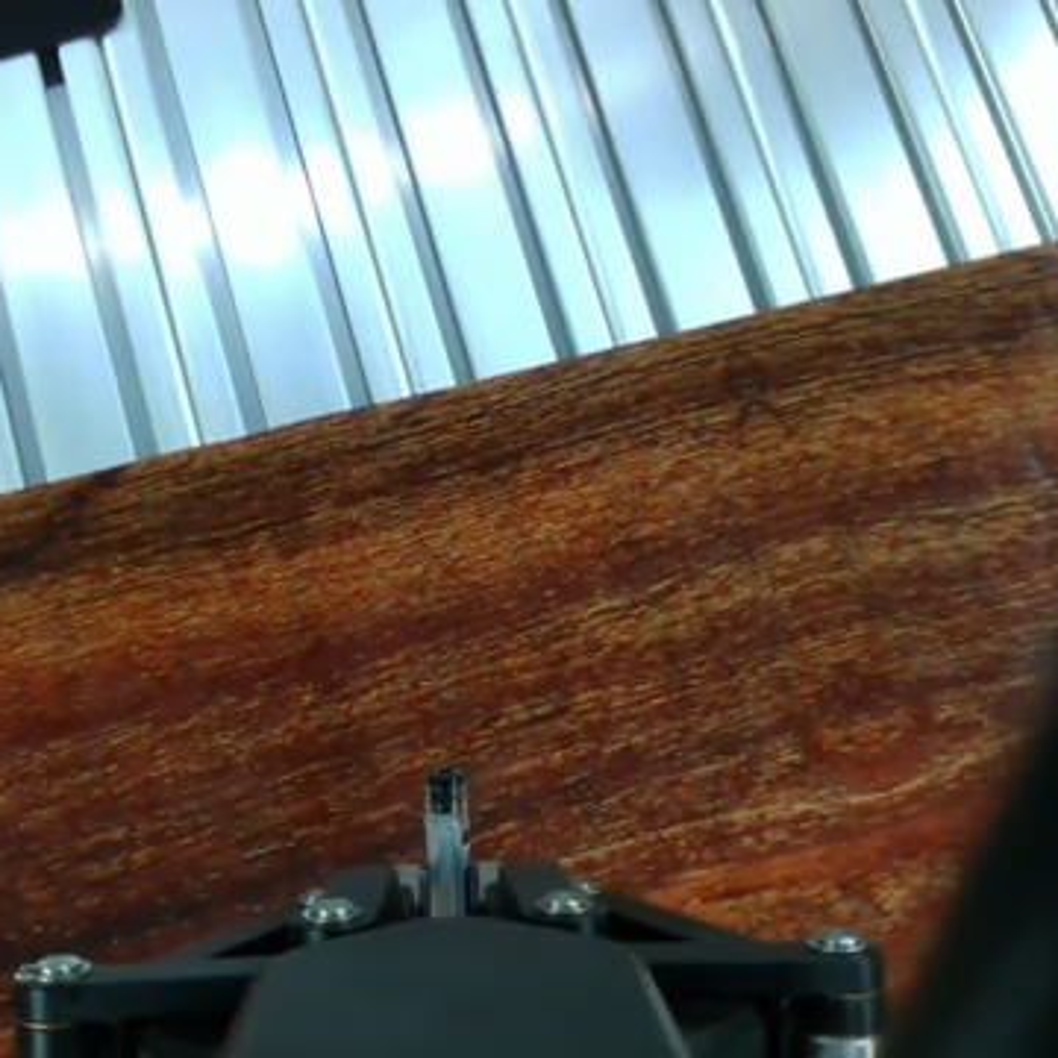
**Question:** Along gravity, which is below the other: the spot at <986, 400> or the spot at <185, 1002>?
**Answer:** spot at <986, 400>

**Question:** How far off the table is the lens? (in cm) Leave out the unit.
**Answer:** 46.7

